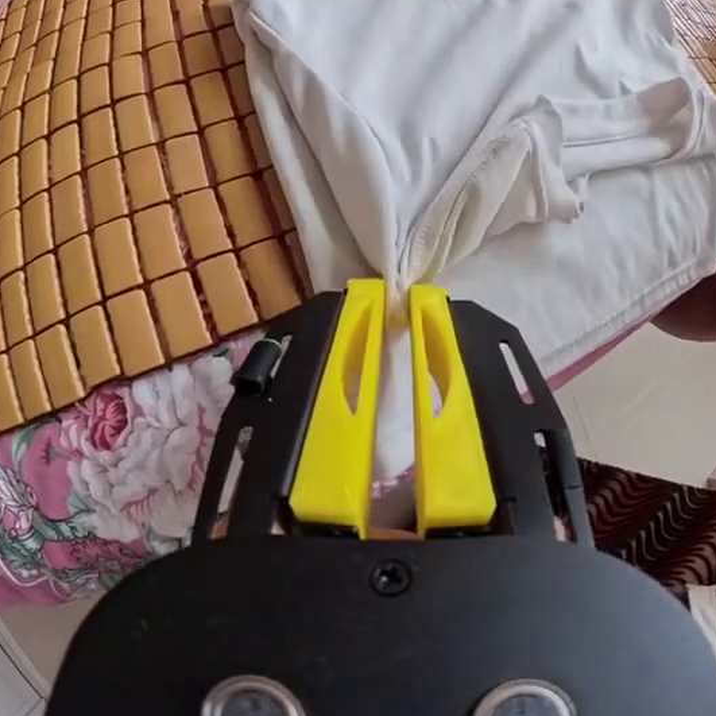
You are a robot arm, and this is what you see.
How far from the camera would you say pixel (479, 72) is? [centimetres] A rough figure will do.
19
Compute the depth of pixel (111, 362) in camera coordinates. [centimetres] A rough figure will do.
17
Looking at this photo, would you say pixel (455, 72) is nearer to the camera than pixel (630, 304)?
Yes.
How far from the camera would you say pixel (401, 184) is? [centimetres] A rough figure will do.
19
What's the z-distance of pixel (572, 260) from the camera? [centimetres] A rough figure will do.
21
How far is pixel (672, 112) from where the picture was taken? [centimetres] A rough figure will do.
20
